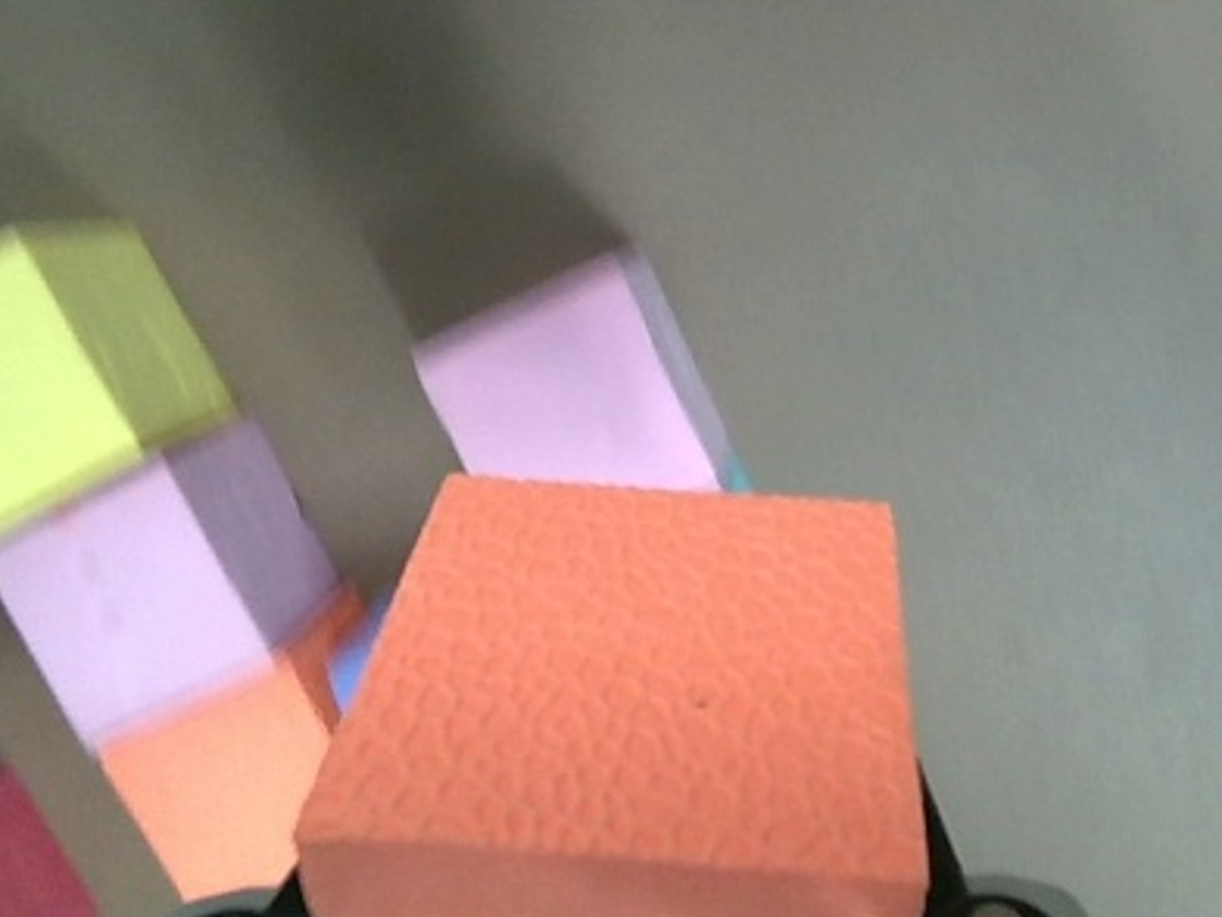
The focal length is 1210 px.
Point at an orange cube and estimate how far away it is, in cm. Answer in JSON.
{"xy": [612, 846], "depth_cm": 10.8}
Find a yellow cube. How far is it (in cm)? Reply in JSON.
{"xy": [38, 363], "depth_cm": 30.8}
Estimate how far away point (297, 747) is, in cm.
32.4
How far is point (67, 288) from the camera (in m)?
0.32
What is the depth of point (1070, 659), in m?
0.37
